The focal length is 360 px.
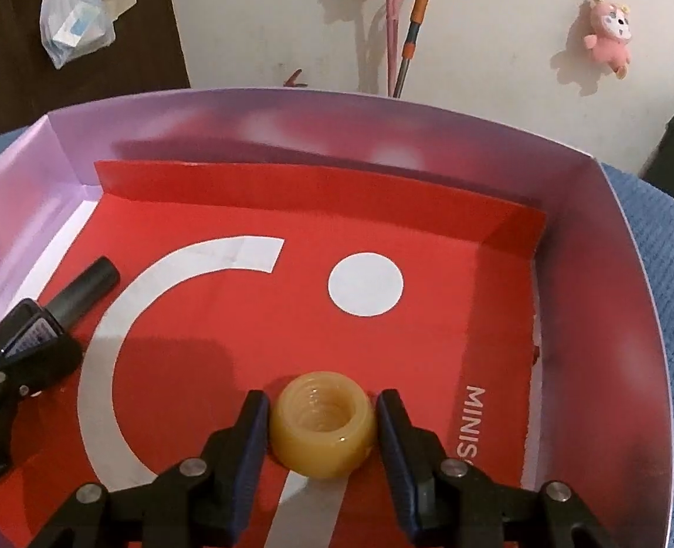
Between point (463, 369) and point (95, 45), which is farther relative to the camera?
point (95, 45)

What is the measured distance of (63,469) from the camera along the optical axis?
0.336 feet

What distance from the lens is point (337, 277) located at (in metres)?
0.16

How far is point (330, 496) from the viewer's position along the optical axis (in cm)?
10.5

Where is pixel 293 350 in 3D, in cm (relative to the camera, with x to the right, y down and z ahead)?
(-1.8, 3.1, 14.1)

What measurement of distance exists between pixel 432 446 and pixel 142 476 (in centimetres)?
10.7

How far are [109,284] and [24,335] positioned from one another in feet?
0.17

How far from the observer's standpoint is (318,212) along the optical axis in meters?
0.18

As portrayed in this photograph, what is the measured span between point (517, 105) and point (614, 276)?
121.8 centimetres

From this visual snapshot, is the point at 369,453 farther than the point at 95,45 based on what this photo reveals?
No

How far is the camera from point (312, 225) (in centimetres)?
17.8

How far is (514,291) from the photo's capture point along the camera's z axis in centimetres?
15.0

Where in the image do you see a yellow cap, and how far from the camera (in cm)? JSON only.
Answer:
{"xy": [324, 433], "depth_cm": 10.2}

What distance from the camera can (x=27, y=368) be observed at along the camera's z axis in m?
0.11

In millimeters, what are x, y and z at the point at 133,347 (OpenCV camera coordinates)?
(-91, 31, 141)

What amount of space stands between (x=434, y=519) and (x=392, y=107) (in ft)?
0.46

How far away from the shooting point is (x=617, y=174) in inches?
9.57

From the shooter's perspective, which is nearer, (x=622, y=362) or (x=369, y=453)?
(x=622, y=362)
